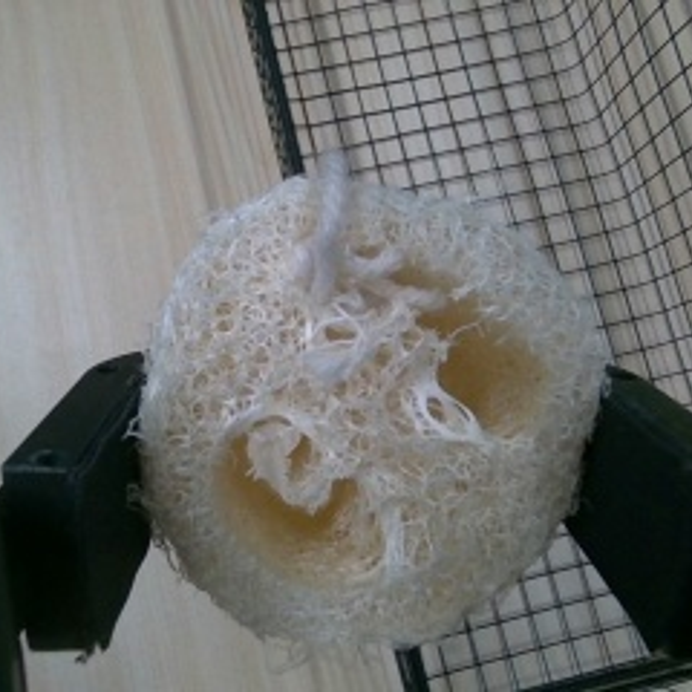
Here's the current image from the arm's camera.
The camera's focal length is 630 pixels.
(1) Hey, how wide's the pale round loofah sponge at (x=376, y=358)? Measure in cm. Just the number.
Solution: 5.3
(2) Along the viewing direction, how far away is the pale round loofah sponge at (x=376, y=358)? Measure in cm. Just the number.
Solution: 6.8
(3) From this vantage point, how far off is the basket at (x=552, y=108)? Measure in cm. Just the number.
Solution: 28.2
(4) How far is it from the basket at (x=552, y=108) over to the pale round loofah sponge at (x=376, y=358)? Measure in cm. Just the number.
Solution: 26.3
